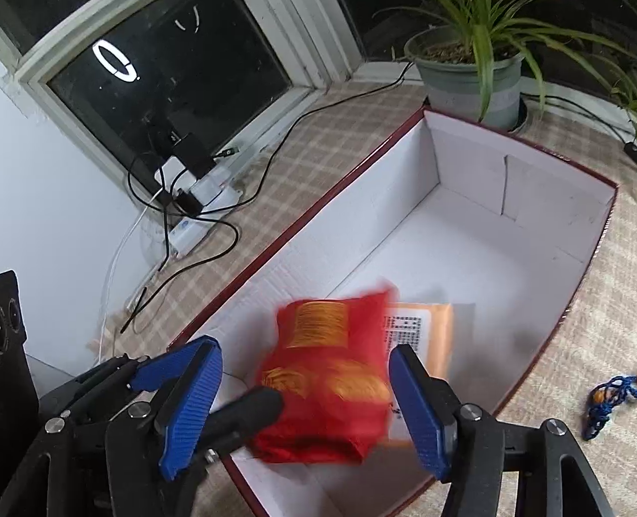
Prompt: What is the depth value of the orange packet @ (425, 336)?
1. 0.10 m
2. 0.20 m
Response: 2.

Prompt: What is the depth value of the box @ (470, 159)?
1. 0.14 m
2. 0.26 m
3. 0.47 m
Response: 2.

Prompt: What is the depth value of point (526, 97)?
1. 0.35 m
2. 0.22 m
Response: 1.

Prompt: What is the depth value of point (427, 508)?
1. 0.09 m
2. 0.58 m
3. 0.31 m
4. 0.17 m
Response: 4.

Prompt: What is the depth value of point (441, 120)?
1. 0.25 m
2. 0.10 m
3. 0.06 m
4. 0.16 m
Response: 1.

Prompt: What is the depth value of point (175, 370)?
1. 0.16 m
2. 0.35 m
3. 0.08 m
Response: 1.

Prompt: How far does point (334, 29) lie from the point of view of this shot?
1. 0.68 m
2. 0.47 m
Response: 2.

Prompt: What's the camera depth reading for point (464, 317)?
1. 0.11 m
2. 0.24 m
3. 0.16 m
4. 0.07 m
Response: 2.

